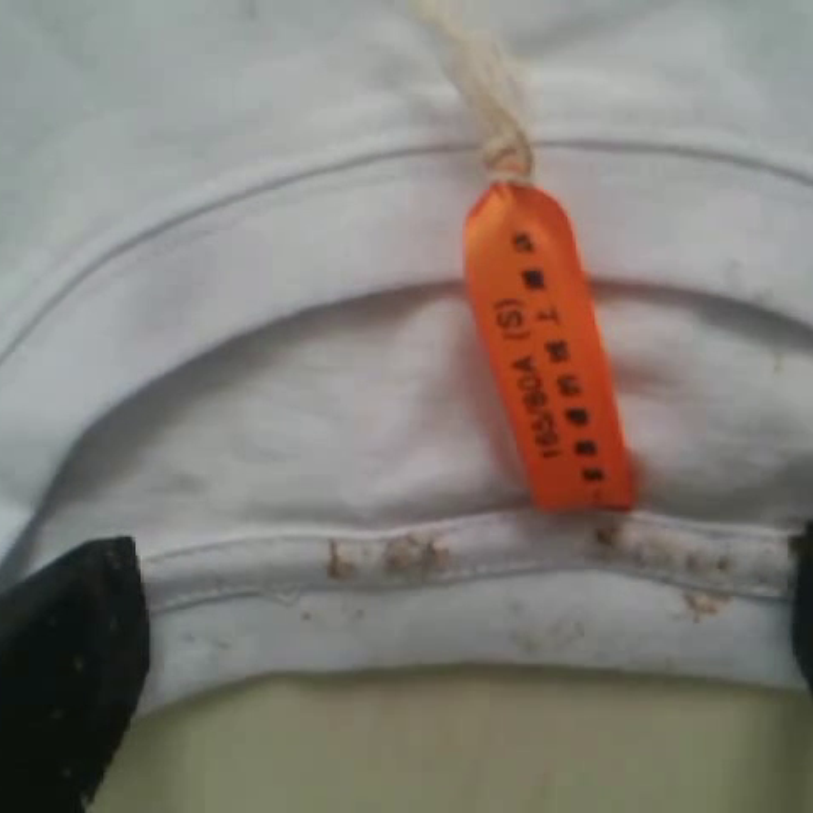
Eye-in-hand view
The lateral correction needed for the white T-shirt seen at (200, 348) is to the left.
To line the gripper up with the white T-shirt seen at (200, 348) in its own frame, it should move 39 mm to the left and 32 mm up.
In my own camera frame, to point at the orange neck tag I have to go up.
